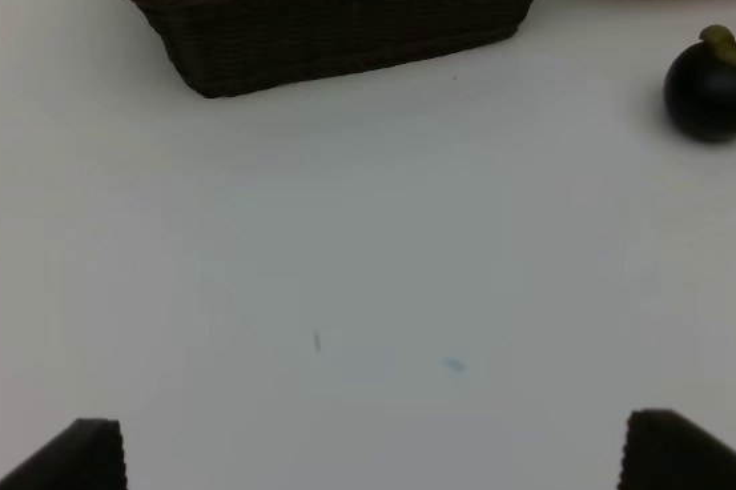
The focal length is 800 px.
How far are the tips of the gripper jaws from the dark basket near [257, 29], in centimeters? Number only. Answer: 38.7
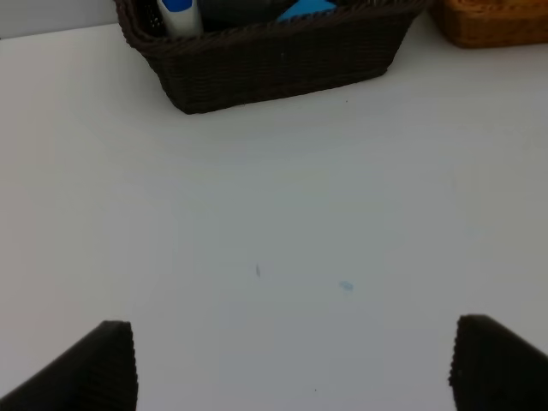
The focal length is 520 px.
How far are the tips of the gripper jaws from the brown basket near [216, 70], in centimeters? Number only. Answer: 38.7
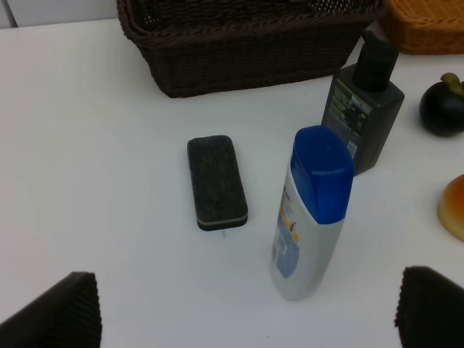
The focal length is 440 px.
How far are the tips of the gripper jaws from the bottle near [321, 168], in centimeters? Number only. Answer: 14.9
